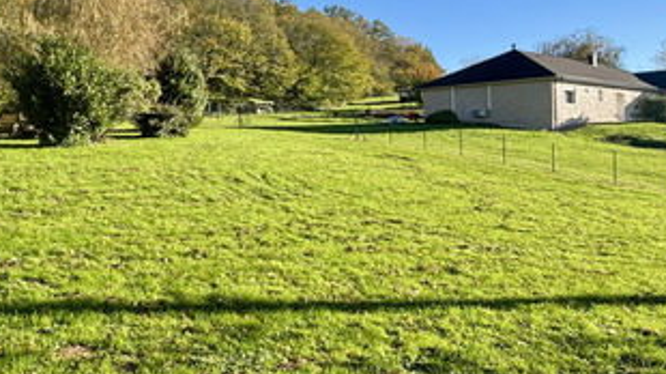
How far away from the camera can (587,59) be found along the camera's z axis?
58.8m

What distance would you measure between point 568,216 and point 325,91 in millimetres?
44357

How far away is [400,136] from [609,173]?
916 centimetres

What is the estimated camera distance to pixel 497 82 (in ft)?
120

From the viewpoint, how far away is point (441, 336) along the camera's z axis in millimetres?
5627

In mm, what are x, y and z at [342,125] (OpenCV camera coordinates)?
(-58, -4123, 34433)

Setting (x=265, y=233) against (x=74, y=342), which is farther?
(x=265, y=233)

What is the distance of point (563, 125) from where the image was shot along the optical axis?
36.3m

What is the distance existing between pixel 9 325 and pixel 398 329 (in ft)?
12.4

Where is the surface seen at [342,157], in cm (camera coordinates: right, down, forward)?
(-4, -107, 1806)

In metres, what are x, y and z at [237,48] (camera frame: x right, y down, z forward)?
(-9.42, -13.05, 46.47)

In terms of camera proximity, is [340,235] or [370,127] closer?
[340,235]

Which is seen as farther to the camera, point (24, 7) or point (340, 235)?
point (24, 7)

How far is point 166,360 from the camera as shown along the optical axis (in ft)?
14.0

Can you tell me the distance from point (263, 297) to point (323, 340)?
1.09m

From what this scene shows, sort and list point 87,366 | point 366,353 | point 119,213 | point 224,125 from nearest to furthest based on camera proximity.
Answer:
point 87,366, point 366,353, point 119,213, point 224,125

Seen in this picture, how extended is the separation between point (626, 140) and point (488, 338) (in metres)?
29.4

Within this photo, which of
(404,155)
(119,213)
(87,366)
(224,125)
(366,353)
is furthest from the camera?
(224,125)

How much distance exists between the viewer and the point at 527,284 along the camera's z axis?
7618 mm

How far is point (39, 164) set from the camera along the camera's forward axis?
1198 cm

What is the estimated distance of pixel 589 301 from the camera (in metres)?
7.30

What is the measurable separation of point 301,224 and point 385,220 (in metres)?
1.77

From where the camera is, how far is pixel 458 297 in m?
6.78
